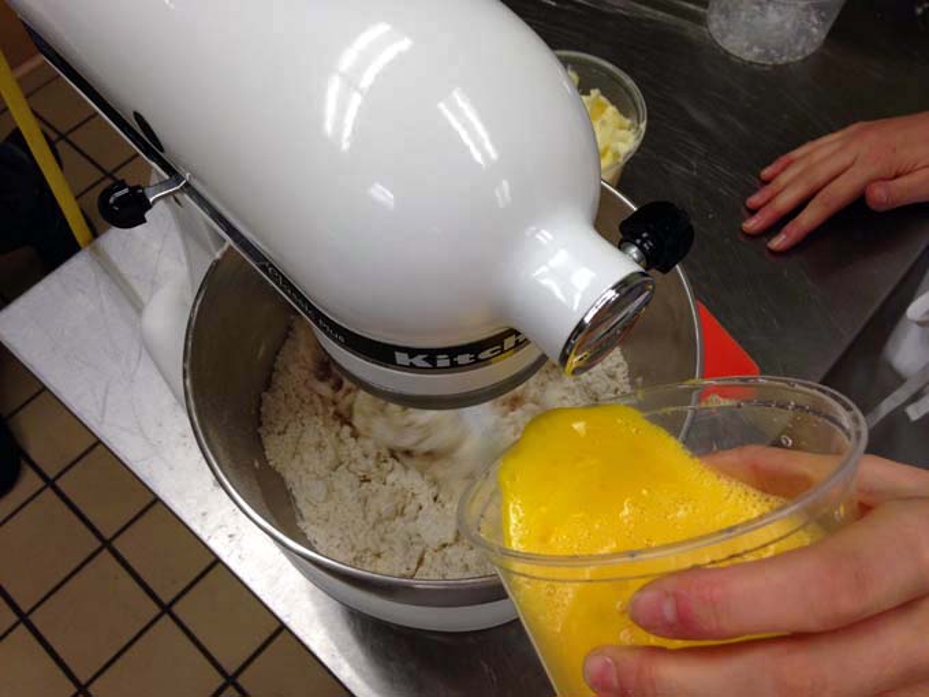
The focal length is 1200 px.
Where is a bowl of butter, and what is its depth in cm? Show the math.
Location: (608, 108)
Edge pixels: (588, 53), (627, 160)
Apparent size = sqrt((627 - 588)^2 + (160 - 53)^2) = 114 px
Physical size ≈ 6.8 cm
Depth = focal length * physical size / apparent size = 1200 * 6.8 / 114 = 71.6 cm
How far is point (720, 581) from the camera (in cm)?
37.9
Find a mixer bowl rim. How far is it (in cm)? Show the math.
Location: (323, 559)
Edge pixels: (232, 498), (700, 375)
Apparent size = sqrt((700 - 232)^2 + (498 - 375)^2) = 484 px
Physical size ≈ 19.1 cm
Depth = focal length * physical size / apparent size = 1200 * 19.1 / 484 = 47.4 cm
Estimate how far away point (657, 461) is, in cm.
44.4
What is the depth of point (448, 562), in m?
0.560
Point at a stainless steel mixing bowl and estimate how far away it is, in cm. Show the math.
Location: (262, 496)
Edge pixels: (197, 439), (701, 369)
Apparent size = sqrt((701 - 197)^2 + (439 - 369)^2) = 509 px
Physical size ≈ 23.7 cm
Depth = focal length * physical size / apparent size = 1200 * 23.7 / 509 = 55.9 cm
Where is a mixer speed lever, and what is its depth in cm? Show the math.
Location: (134, 200)
Edge pixels: (100, 213), (186, 182)
Apparent size = sqrt((186 - 100)^2 + (213 - 182)^2) = 91 px
Physical size ≈ 3.6 cm
Depth = focal length * physical size / apparent size = 1200 * 3.6 / 91 = 47.5 cm
